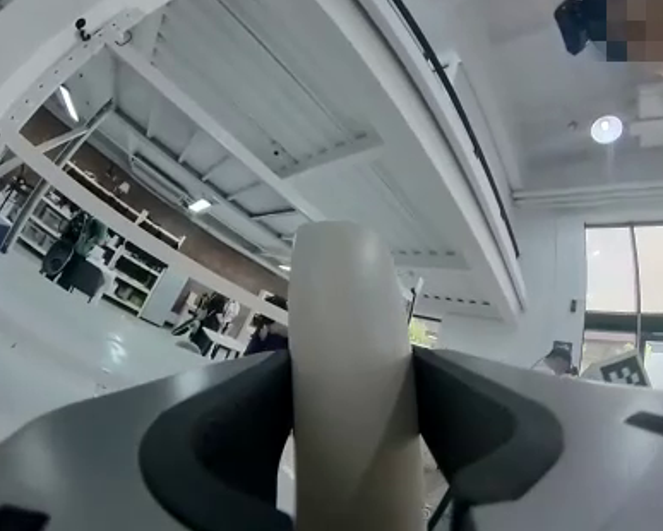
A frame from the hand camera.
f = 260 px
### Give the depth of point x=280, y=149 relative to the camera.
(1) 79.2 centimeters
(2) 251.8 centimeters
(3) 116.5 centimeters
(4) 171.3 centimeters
(2)

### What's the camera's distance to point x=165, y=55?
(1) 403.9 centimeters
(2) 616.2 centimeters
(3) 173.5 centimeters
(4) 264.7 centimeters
(3)

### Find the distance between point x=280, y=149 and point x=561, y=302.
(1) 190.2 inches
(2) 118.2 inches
(1)

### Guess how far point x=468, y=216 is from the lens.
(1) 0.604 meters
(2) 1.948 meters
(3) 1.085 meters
(2)

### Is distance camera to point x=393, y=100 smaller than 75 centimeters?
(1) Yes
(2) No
(2)

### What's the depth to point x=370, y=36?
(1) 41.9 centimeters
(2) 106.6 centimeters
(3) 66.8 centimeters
(2)

